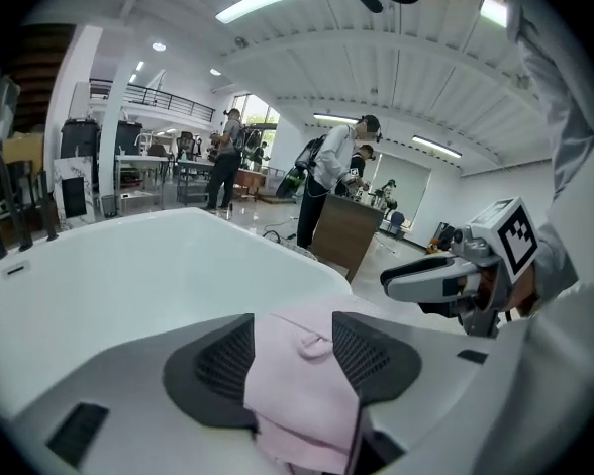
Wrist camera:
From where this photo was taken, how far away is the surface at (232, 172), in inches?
86.6 inches
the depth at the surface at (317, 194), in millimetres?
1399 millimetres
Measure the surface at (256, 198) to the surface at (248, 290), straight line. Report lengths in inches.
146.0 inches
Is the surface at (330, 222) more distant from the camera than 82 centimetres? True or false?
True
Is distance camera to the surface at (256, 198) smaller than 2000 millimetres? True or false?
False
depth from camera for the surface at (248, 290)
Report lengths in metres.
0.499 metres
